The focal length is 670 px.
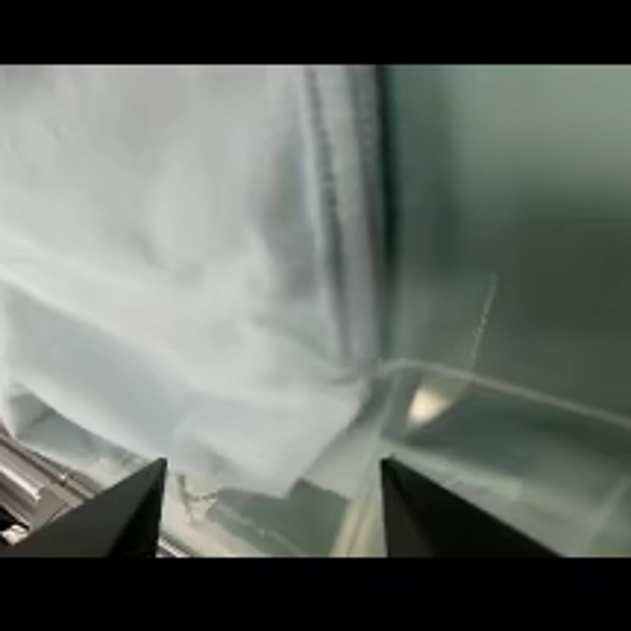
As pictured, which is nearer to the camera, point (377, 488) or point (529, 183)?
point (529, 183)

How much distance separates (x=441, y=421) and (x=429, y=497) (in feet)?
0.066

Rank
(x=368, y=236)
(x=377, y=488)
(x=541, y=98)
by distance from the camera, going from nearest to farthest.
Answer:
(x=541, y=98)
(x=368, y=236)
(x=377, y=488)

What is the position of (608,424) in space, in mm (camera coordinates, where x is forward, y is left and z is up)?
(140, -59, -22)

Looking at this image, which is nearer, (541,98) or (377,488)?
(541,98)

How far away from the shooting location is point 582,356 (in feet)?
0.435

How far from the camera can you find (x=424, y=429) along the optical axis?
0.595ft

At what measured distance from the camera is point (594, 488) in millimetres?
155

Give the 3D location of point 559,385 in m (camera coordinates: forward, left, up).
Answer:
(0.141, -0.050, -0.015)

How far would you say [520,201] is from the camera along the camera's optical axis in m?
0.119

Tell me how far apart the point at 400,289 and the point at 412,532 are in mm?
62

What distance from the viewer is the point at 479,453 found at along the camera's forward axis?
0.173 m

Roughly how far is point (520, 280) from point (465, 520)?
56mm

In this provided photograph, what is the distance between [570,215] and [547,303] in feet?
0.067

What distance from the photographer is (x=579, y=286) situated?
0.123m

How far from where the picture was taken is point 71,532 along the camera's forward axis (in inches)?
5.34

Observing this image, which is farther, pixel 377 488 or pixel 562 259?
pixel 377 488

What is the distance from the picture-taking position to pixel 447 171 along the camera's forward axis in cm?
12.4

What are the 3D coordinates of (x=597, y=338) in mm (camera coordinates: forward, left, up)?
(128, -52, -4)

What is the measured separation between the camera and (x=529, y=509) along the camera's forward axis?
0.573 feet

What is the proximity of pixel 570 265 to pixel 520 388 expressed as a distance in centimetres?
3.7

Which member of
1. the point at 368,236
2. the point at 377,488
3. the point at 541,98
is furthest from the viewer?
the point at 377,488
